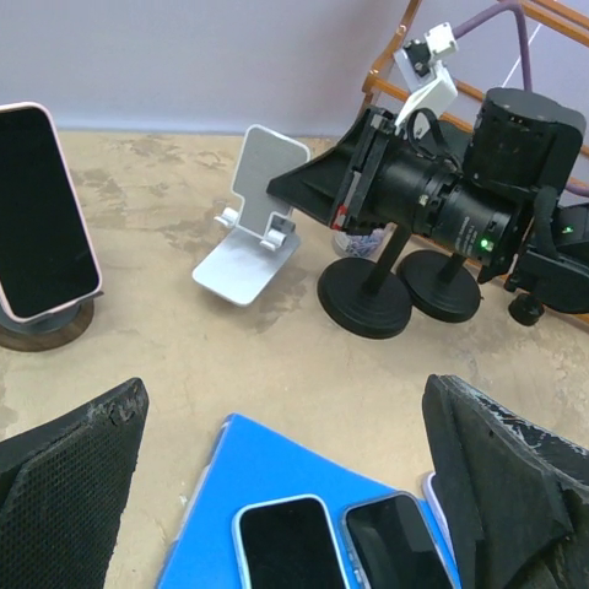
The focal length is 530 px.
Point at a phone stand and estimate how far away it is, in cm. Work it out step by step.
Location: (237, 269)
Endpoints: (229, 300), (291, 139)
Apparent span = √((291 − 229)² + (300 − 139)²) = 173 px
Actual span ≈ 15.6 cm
Depth = focal length × actual span / apparent span = 530 × 15.6 / 173 = 47.8 cm
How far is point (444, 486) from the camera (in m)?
0.138
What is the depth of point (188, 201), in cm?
62.3
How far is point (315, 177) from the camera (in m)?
0.446
